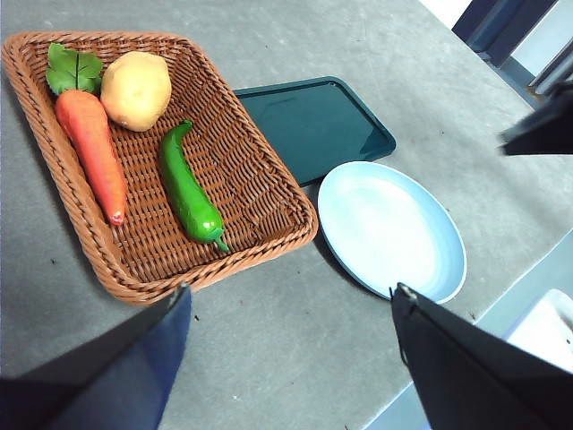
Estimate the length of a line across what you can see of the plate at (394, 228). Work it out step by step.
Real size ≈ 19.9 cm
Opposite edges: (329, 173), (453, 297)
Size in pixels = √((453 − 329)² + (297 − 173)²) = 175 px
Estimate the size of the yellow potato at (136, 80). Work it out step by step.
Real size ≈ 8.1 cm
Opposite edges: (136, 51), (136, 131)
Size in pixels = 131 − 51 = 80 px
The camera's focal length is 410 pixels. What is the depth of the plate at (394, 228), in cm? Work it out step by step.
Distance = focal length × real size ÷ size in pixels = 410 × 19.9 ÷ 175 = 46.6 cm
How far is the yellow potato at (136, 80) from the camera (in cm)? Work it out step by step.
Distance = focal length × real size ÷ size in pixels = 410 × 8.1 ÷ 80 = 41.5 cm
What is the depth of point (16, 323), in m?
0.293
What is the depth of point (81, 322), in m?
0.311
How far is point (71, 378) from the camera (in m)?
0.077
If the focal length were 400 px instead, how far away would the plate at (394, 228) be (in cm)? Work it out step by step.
Distance = focal length × real size ÷ size in pixels = 400 × 19.9 ÷ 175 = 45.5 cm
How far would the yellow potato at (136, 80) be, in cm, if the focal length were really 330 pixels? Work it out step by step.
Distance = focal length × real size ÷ size in pixels = 330 × 8.1 ÷ 80 = 33.4 cm
